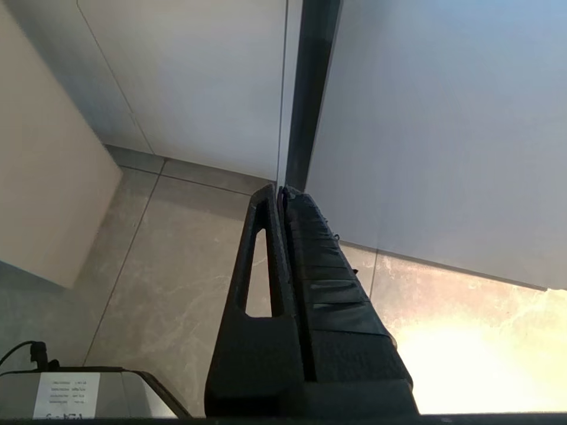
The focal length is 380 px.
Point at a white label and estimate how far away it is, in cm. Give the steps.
Pixel: (68, 388)
Endpoints: (36, 395), (97, 395)
Apparent size = 97 - 36 = 61 px
True size ≈ 9.5 cm
Distance from the camera = focal length × true size / apparent size = 380 × 9.5 / 61 = 59.2 cm
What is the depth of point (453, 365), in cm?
84.1
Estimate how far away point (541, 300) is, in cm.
87.5
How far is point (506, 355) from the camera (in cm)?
84.5
